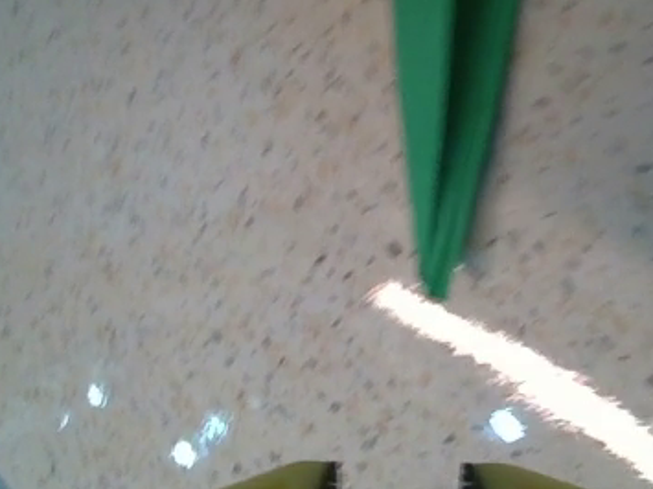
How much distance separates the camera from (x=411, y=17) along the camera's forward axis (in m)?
0.15

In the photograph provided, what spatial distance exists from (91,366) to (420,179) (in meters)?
0.16

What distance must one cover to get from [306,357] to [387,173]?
0.06 m

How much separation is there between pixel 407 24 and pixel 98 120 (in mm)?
122

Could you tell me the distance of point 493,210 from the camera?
147 millimetres

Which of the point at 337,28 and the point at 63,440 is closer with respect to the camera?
the point at 337,28

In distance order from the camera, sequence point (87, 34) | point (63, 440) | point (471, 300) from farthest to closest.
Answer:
point (63, 440)
point (87, 34)
point (471, 300)

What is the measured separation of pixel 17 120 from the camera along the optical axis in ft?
0.88

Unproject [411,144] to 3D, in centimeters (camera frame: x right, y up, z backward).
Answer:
(1.9, 2.2, -15.7)

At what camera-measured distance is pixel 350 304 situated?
0.579 ft

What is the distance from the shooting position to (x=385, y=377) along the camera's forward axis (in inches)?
6.80

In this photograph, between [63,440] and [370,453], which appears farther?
[63,440]

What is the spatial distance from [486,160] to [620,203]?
1.15 inches

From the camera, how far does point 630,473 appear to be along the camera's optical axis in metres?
0.14

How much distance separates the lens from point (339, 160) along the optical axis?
0.17 metres

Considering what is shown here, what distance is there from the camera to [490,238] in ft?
0.49

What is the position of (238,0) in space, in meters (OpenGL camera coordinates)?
(-0.023, 0.063, -0.188)

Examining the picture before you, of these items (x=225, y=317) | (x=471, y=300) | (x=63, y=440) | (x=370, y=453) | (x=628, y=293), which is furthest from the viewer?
(x=63, y=440)

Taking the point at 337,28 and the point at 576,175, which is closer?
the point at 576,175

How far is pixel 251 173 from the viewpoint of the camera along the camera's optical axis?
0.19 m

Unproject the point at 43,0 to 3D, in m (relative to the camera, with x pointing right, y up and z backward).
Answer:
(-0.095, 0.082, -0.248)

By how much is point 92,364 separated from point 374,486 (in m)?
0.12
